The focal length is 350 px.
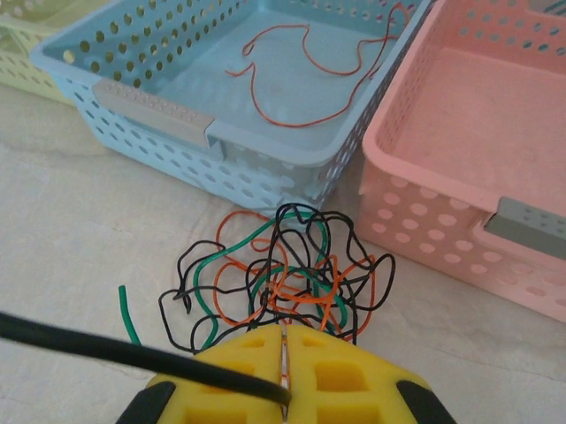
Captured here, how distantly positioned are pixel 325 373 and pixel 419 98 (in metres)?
0.30

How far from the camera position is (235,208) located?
25.0 cm

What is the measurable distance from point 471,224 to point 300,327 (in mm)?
121

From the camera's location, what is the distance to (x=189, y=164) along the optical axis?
0.766 ft

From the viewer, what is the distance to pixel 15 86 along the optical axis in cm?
32.9

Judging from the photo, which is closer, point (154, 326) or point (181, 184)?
point (154, 326)

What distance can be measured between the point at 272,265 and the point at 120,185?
0.451 feet

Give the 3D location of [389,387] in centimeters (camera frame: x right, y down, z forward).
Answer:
(2.0, 3.1, 6.2)

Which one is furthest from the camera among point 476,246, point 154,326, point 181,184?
point 181,184

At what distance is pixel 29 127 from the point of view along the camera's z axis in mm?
303

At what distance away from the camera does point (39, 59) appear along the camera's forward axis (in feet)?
0.70

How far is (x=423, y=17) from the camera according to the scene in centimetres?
24.4

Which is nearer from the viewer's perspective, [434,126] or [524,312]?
[524,312]

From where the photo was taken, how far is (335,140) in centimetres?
17.0

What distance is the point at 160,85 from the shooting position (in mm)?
322

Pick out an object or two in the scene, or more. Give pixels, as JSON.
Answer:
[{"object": "black cable", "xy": [88, 345]}]

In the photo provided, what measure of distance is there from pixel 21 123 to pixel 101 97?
168 millimetres

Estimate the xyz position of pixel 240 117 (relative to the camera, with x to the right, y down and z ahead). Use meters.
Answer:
(-0.034, -0.084, 0.304)
